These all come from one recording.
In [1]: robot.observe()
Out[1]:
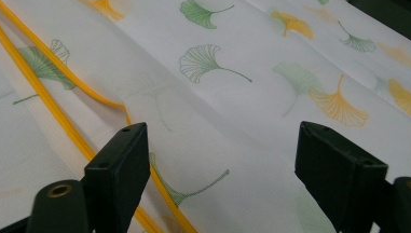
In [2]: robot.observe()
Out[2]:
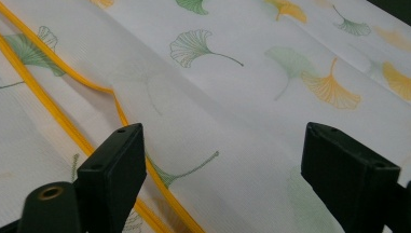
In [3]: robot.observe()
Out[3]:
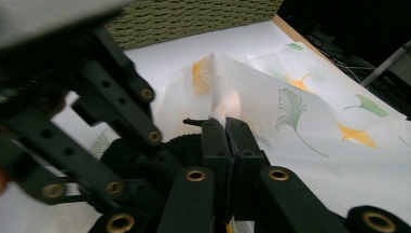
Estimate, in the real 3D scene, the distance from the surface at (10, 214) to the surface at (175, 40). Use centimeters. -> 27.1 cm
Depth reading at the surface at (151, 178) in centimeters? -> 9.8 cm
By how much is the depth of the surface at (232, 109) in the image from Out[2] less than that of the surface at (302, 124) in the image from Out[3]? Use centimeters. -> 10.0 cm
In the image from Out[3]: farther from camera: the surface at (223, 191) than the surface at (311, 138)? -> No
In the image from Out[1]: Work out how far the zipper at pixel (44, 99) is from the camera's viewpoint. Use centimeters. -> 15.2 cm
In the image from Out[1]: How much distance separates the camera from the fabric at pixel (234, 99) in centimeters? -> 19.0 cm
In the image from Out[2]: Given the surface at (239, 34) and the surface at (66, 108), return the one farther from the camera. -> The surface at (239, 34)
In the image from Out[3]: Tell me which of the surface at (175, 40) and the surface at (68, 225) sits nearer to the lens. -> The surface at (68, 225)
